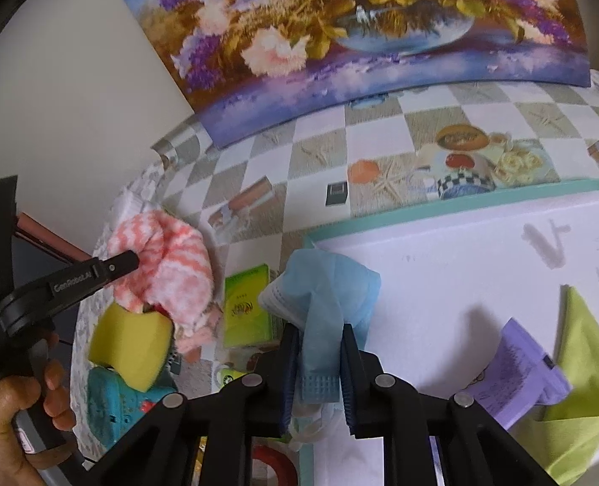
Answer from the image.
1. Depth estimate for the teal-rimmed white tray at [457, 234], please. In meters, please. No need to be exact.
about 0.16 meters
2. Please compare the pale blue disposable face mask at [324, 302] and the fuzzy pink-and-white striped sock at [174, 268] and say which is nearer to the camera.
the pale blue disposable face mask
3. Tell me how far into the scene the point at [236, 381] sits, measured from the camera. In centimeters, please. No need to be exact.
about 7 centimeters
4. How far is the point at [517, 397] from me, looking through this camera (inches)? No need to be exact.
about 3 inches
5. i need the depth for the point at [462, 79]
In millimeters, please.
about 221 millimeters
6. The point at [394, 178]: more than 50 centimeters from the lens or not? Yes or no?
no
